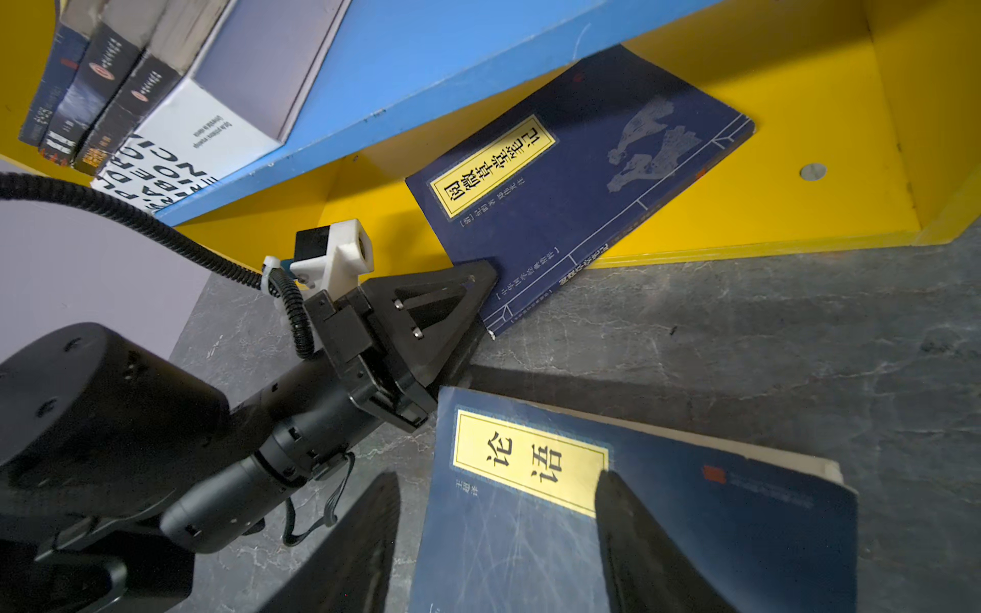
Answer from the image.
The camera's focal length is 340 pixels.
Operator: How much do the fingers need to go left or right to get in line with the blue board @ <420, 58>? Tell me briefly.
Robot: About 28 mm left, I think.
Operator: How far should the fingers shift up or down, in the wrist frame, to be in line with the blue board @ <420, 58>? Tell me briefly.
Robot: A correction of 105 mm up.
Operator: Say whether the yellow label @ <546, 465> is less than 200 mm from the pincer tips.
Robot: Yep
Operator: What is the projected distance from the fingertips to the blue board @ <420, 58> along the approach direction? Tell me briefly.
Robot: That'd be 104 mm.
Operator: What 3D move, in the hand's own frame, puts the fingertips on the cover @ <533, 196>? Tell me briefly.
Robot: 29 mm right, 37 mm up and 180 mm forward in the gripper frame.
